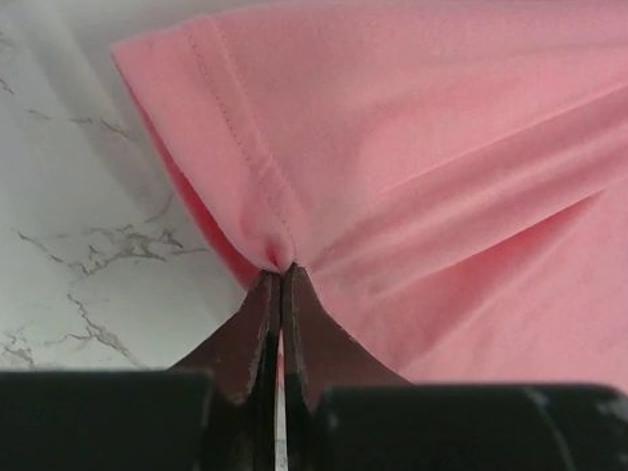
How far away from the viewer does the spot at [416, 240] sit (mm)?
170 millimetres
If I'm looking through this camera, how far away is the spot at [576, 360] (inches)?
8.3 inches
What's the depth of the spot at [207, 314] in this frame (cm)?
16.2 centimetres
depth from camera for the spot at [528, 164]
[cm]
16.8 centimetres
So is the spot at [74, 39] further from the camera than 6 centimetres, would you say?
yes
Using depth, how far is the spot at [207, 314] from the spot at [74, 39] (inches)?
3.4 inches
